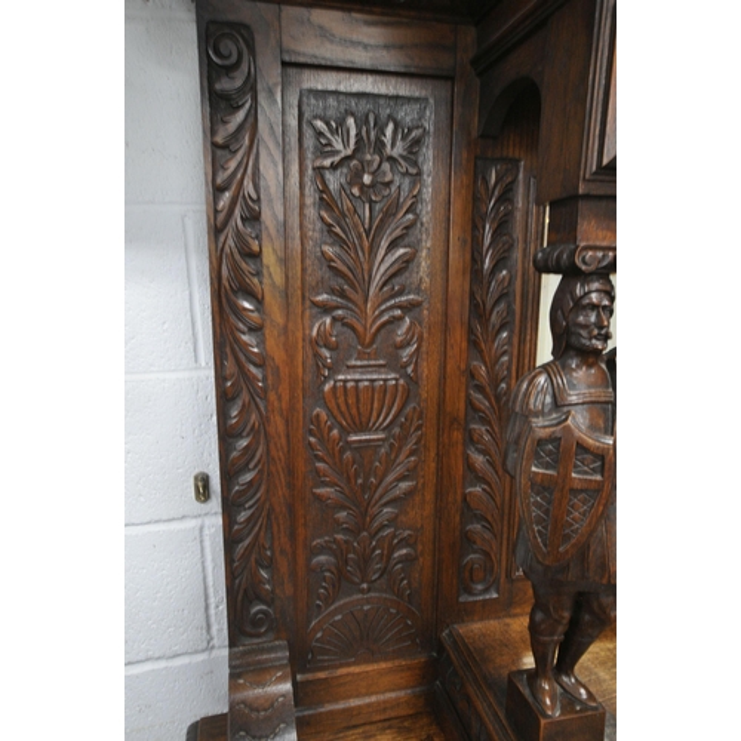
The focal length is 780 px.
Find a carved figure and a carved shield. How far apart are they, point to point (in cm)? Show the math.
Carved figure: at (568, 488), depth ≈ 78.3 cm
Carved shield: at (562, 485), depth ≈ 78.3 cm
Difference in the image plane ≈ 0.7 cm
Depth difference = 78.3 - 78.3 = 0.0 cm
Total distance = √(difference in the image plane² + depth difference²) = √(0.7² + 0.0²) = 0.7 cm
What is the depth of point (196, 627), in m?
1.15
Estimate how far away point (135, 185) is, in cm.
101.5
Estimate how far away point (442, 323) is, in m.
1.05
